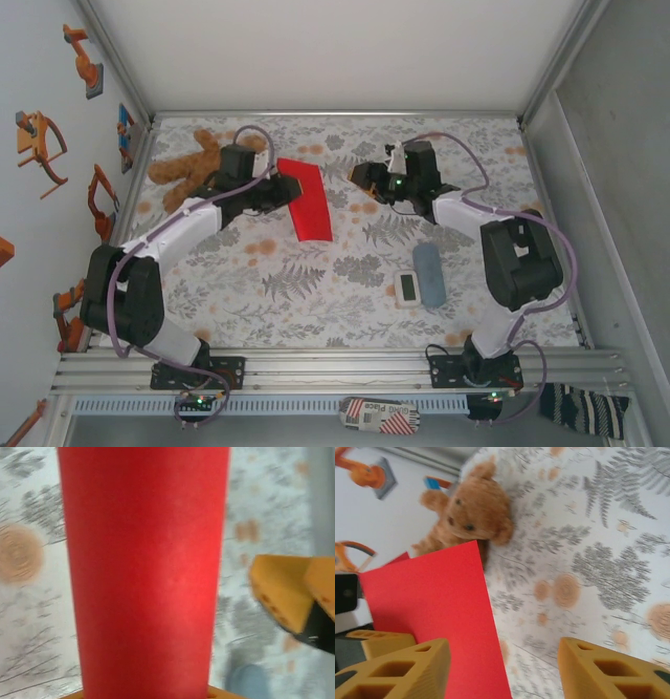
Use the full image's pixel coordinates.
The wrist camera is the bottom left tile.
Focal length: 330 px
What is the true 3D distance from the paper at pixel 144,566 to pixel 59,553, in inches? Roughly 8.5in
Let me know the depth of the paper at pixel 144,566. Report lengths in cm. Roughly 4.1cm
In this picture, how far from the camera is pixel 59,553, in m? Roughly 0.242m
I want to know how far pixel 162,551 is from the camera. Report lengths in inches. Roughly 1.6in
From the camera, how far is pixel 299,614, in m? Roughly 0.237m
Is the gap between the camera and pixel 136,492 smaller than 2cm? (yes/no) No
